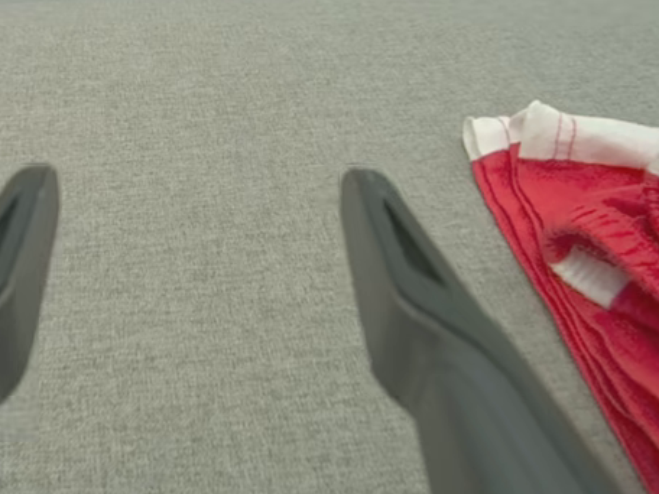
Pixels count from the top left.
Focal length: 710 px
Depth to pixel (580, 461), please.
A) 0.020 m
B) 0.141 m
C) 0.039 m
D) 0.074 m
D

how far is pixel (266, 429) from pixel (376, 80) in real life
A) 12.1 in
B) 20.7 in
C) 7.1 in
C

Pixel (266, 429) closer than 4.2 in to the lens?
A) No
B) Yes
A

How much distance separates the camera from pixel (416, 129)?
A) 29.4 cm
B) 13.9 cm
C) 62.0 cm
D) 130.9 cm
A

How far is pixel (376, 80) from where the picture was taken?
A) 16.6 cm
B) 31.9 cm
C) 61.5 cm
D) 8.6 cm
B

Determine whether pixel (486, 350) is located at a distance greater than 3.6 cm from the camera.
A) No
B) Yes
B

